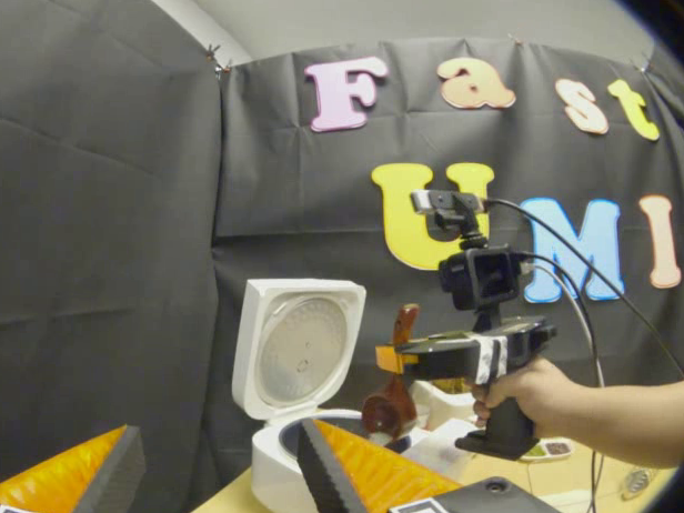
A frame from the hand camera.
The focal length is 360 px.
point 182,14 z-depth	66.6 inches
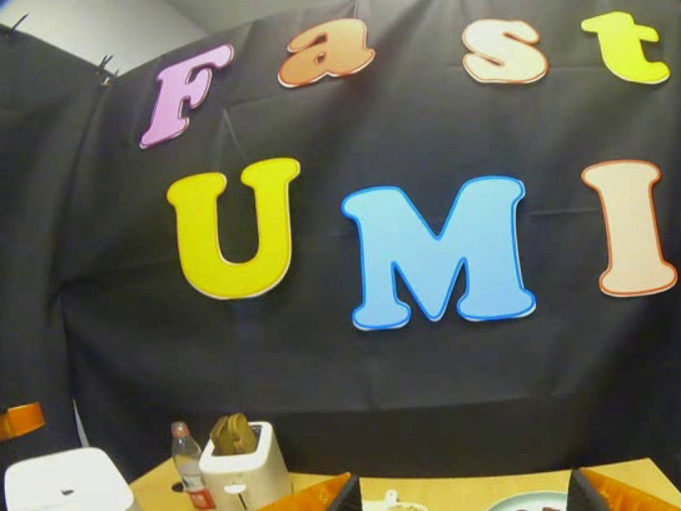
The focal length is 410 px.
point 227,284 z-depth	34.1 inches
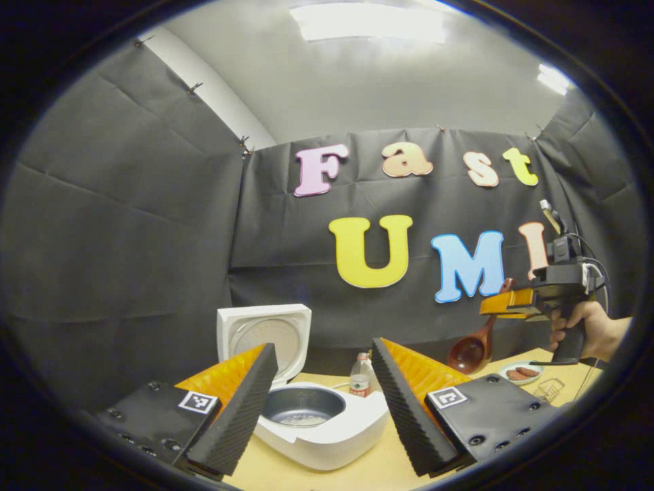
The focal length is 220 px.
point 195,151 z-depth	31.3 inches
